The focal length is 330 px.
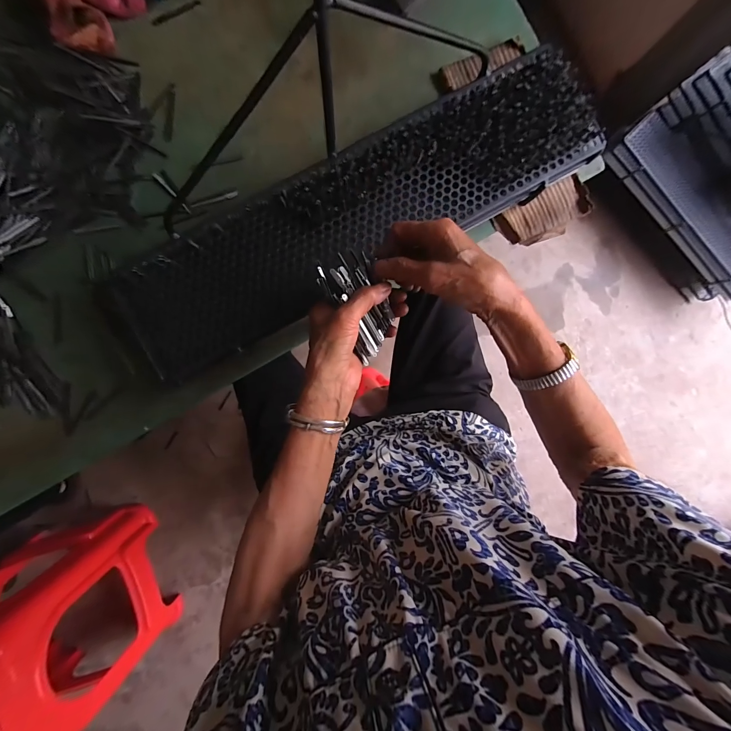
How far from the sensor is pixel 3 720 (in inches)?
21.44

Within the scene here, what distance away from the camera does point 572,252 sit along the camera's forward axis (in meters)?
1.130

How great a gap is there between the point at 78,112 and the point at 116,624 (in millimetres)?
1329

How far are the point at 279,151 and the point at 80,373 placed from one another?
392mm

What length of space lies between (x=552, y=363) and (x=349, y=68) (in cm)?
47.4

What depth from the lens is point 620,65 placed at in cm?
103.2

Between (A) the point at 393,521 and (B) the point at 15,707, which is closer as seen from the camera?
(A) the point at 393,521

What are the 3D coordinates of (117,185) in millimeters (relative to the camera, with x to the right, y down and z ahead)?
(-322, -233, 424)

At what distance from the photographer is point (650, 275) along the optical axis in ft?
3.713

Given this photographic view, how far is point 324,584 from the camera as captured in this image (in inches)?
10.48

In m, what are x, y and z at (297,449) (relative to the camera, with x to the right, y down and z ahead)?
(-0.064, 0.079, 0.305)

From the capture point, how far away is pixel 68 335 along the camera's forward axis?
0.420 m

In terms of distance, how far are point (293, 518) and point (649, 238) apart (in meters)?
1.376

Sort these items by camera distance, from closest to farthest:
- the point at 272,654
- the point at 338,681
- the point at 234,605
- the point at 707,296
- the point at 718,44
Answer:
the point at 338,681 < the point at 272,654 < the point at 234,605 < the point at 718,44 < the point at 707,296

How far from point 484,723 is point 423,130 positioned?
48.1cm

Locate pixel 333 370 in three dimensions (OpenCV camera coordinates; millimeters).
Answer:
(-29, 4, 298)

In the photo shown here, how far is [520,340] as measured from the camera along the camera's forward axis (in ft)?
1.033

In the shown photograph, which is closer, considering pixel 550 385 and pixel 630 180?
pixel 550 385

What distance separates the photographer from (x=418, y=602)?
0.225 meters

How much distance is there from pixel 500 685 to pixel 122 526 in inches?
43.34

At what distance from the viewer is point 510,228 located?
0.457 m

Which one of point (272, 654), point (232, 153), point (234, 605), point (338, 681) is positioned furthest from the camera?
point (232, 153)

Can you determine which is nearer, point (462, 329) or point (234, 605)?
point (234, 605)
